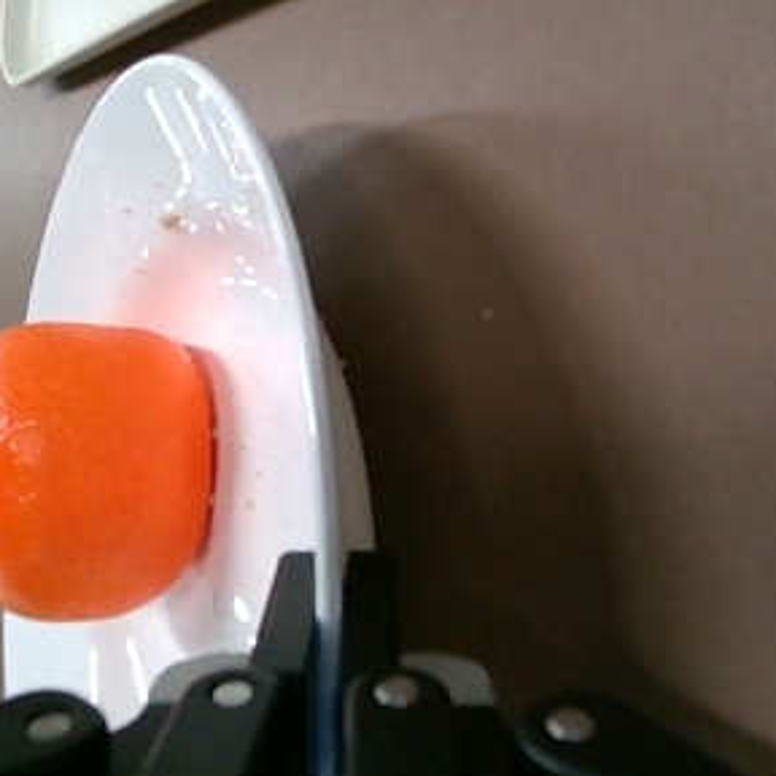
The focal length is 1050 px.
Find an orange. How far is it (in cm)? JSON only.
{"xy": [79, 462], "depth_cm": 22.6}
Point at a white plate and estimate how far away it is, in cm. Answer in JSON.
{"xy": [171, 235], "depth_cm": 26.7}
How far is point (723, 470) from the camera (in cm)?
14.7
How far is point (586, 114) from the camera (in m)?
0.17
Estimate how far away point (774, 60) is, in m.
0.14
